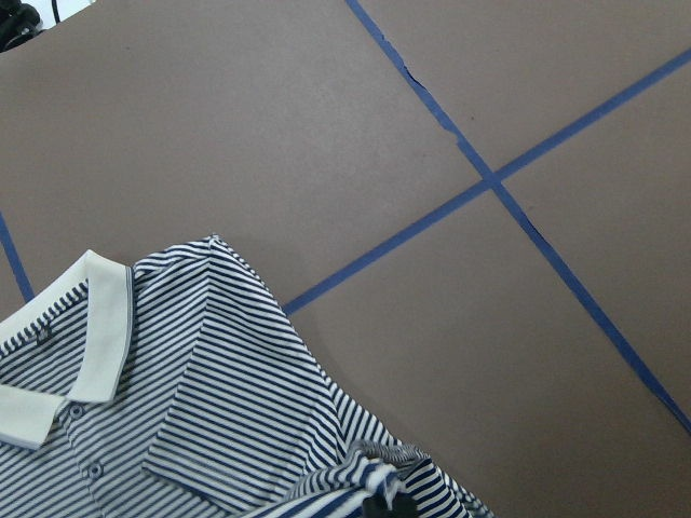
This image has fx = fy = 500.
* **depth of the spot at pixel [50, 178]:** 47.6 centimeters
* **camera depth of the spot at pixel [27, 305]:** 43.9 centimeters
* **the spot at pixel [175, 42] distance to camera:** 50.3 centimeters
